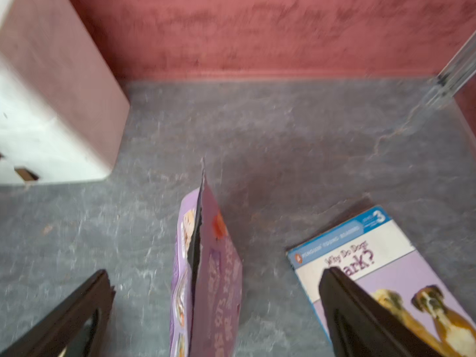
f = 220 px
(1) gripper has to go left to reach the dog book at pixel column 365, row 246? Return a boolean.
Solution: false
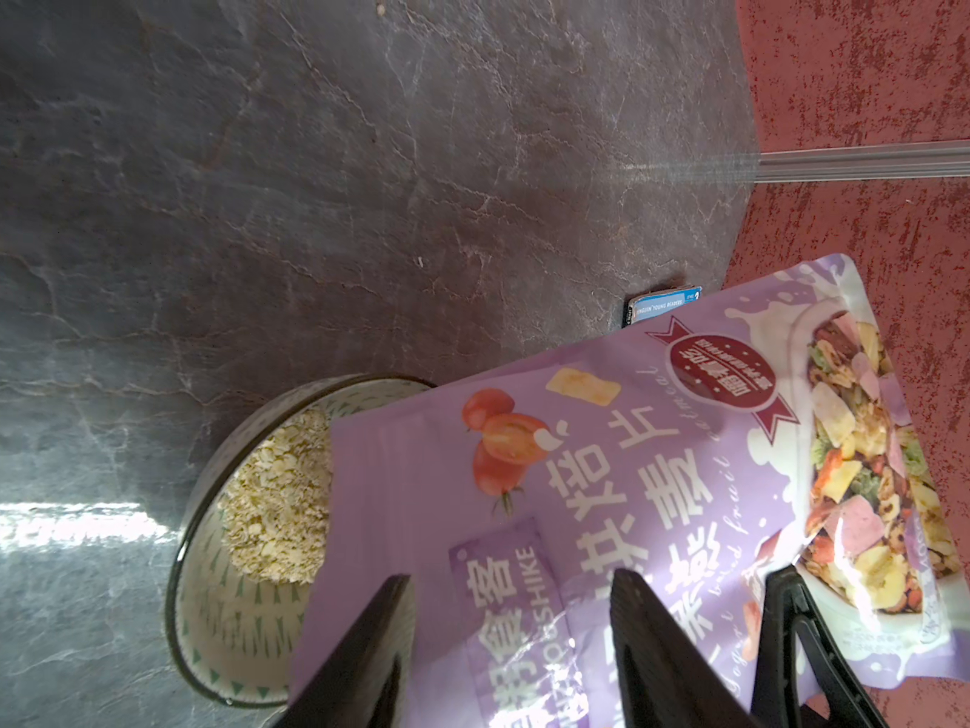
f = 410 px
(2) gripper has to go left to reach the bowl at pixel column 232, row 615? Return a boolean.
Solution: true
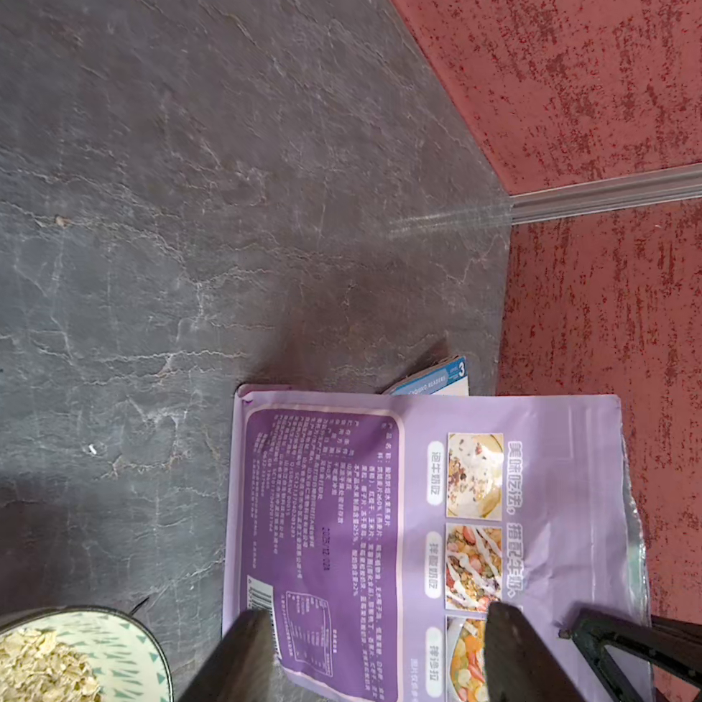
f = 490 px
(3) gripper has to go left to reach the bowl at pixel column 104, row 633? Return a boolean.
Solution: true
